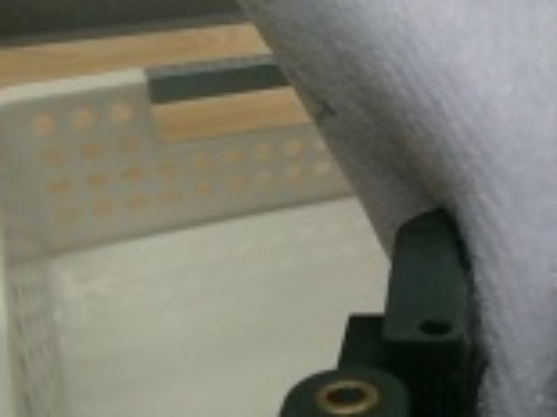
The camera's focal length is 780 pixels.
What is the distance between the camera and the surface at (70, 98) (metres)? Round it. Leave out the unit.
0.34

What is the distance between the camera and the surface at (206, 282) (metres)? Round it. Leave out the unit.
0.37

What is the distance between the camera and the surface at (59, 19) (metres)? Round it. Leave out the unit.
1.65

